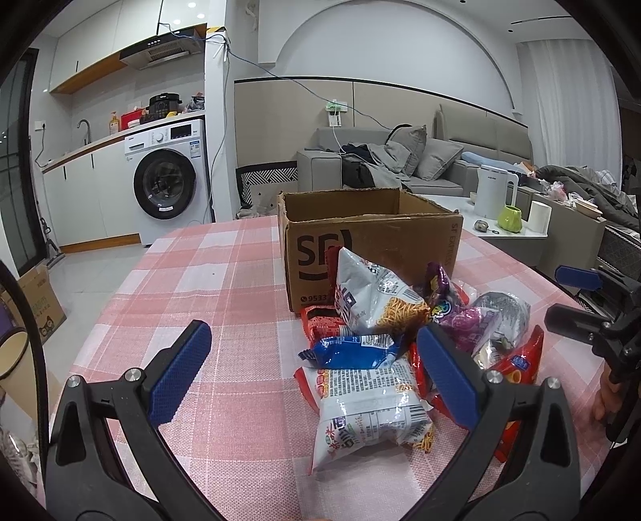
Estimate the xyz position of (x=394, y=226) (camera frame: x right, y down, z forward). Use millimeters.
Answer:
(101, -35, 301)

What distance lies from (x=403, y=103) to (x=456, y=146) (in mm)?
976

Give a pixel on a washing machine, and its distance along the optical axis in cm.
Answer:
[170,182], 205.2 cm

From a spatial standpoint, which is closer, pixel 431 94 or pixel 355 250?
pixel 355 250

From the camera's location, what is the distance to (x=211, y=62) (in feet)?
5.178

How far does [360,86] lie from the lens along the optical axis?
8.044ft

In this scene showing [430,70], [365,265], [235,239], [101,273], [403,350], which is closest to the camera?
[403,350]

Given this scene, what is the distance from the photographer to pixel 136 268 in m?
0.481

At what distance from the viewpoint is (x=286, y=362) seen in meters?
0.274

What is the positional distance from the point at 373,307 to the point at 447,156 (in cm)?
249.9

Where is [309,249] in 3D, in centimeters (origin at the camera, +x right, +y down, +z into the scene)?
(-0.5, -0.6, 29.7)

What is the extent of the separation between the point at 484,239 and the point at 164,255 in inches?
45.55

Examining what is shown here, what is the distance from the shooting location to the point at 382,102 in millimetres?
2546

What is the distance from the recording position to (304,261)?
0.303m

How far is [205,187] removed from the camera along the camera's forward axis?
2.045 metres

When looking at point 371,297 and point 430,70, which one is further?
point 430,70

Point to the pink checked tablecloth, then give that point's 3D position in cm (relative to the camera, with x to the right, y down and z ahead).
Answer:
(192, 289), at (-22.2, 6.3, 41.2)

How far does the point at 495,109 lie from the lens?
266.1cm

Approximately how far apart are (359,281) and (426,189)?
6.588 feet
